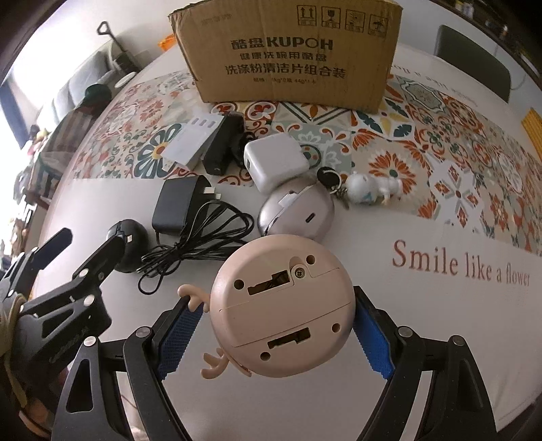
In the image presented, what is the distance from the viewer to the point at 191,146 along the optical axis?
0.198 meters

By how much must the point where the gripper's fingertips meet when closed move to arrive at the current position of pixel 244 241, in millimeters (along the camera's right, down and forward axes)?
(-25, -30, 39)

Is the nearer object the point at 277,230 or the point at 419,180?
the point at 277,230

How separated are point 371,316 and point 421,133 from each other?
247 millimetres

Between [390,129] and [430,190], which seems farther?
[390,129]

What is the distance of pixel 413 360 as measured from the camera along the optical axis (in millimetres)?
51

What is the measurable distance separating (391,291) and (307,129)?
0.183 m

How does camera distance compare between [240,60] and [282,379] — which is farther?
[240,60]

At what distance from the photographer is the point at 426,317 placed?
13.4 centimetres

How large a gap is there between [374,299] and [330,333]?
0.279ft

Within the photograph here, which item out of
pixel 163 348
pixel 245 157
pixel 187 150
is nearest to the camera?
pixel 163 348

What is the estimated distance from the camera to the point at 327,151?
0.642 feet

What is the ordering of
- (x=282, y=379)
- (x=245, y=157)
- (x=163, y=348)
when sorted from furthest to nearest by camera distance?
(x=245, y=157), (x=282, y=379), (x=163, y=348)

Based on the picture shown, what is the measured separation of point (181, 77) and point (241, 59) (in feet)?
0.778

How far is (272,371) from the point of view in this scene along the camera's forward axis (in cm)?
7.7

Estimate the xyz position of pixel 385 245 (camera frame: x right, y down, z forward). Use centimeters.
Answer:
(9.5, 1.0, 15.9)

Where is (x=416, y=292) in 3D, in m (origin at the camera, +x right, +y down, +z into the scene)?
(0.121, 0.050, 0.143)

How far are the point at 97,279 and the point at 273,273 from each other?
10.8cm

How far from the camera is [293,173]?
15.9 centimetres

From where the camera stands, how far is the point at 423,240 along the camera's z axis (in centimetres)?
15.6

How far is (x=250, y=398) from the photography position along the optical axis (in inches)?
5.16

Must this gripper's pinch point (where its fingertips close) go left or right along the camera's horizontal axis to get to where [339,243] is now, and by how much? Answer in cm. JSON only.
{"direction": "right", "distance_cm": 5.2}

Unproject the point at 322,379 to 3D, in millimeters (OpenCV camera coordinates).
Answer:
(38, 113, 131)

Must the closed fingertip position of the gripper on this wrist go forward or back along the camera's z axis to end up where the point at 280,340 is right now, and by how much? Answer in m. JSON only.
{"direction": "back", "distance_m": 0.047}

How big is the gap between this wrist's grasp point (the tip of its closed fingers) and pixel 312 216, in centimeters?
5.7

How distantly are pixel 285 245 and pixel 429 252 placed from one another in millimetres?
149

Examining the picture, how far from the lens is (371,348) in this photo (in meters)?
0.075
